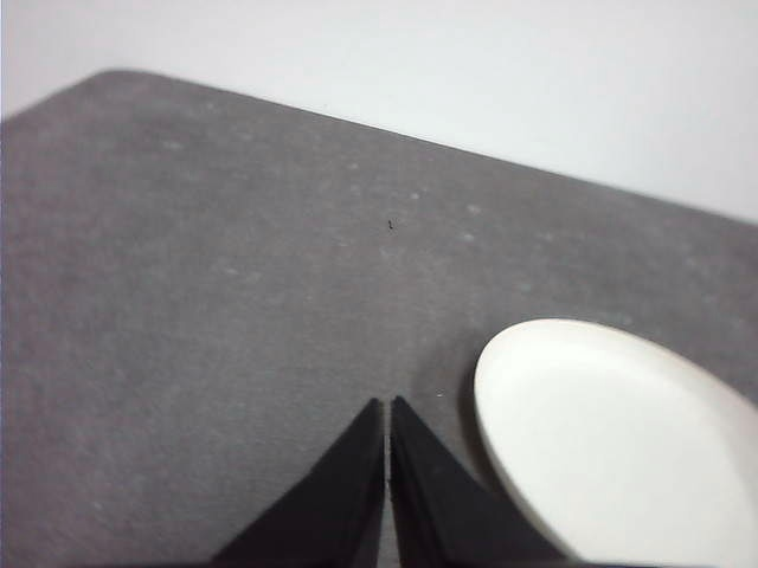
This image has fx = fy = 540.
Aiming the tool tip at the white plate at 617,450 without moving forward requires 13.2 centimeters to the right and 12.8 centimeters down.
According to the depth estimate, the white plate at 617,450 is 31.3 centimeters from the camera.
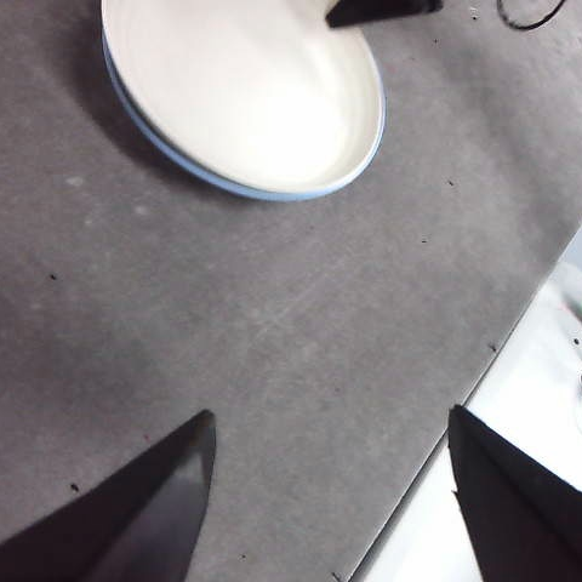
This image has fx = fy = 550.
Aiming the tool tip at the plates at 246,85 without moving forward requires 6.8 centimeters to the left and 7.1 centimeters up.
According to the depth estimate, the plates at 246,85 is 42.7 centimeters from the camera.
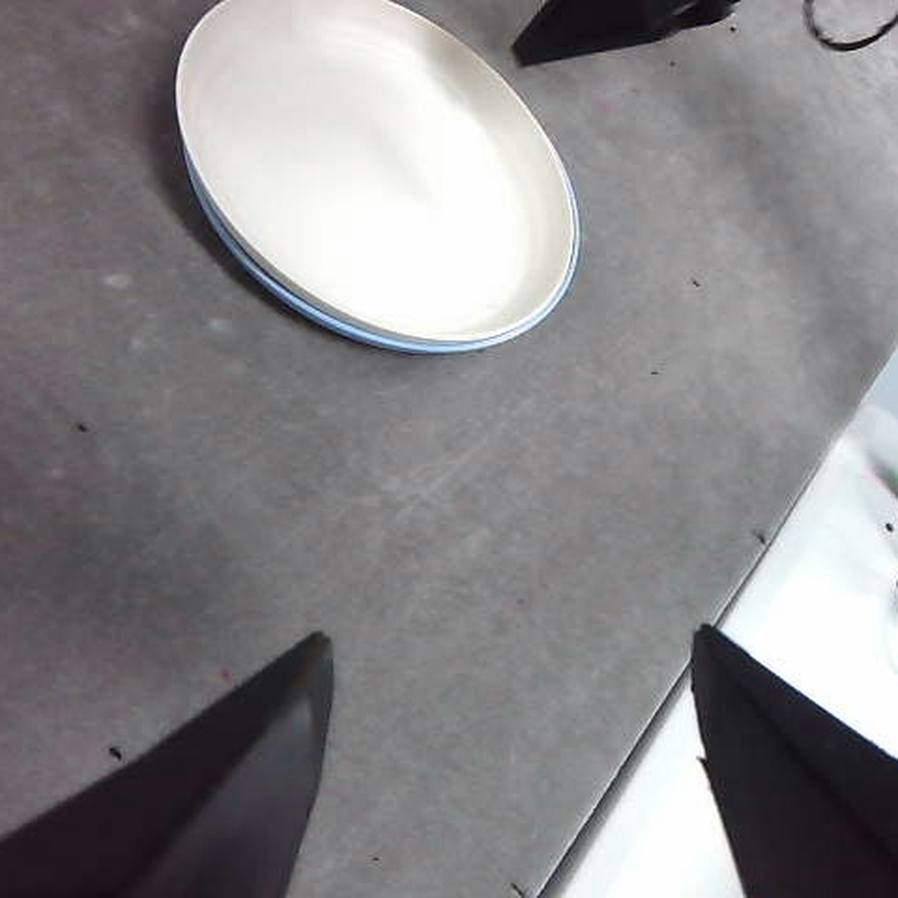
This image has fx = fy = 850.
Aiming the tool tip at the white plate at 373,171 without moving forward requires 7.5 centimeters to the left and 5.2 centimeters up.
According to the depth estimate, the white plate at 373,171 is 44.1 centimeters from the camera.
